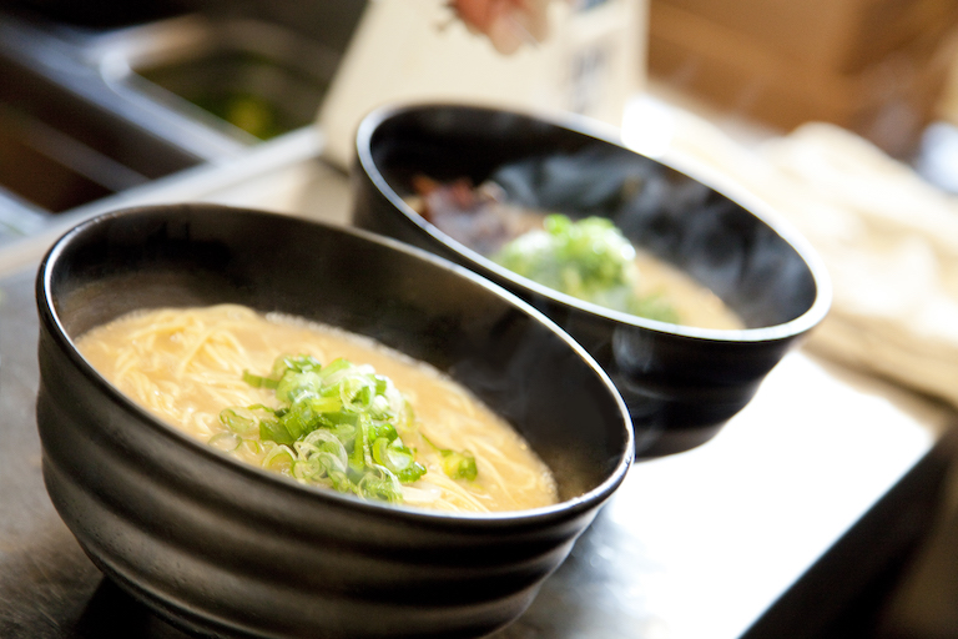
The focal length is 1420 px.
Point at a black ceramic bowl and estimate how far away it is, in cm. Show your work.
Location: (651, 217)
Edge pixels: (367, 116), (782, 352)
Size in pixels = sqrt((782 - 367)^2 + (352 - 116)^2) = 477 px
Actual size ≈ 20.5 cm
Depth = focal length * actual size / size in pixels = 1420 * 20.5 / 477 = 61.0 cm
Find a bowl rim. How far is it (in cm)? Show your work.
Location: (290, 482)
Edge pixels: (35, 282), (624, 477)
Size in pixels = sqrt((624 - 35)^2 + (477 - 282)^2) = 620 px
Actual size ≈ 16.4 cm
Depth = focal length * actual size / size in pixels = 1420 * 16.4 / 620 = 37.6 cm
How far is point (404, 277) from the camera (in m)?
0.499
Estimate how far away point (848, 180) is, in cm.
83.6
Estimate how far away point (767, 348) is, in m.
0.493
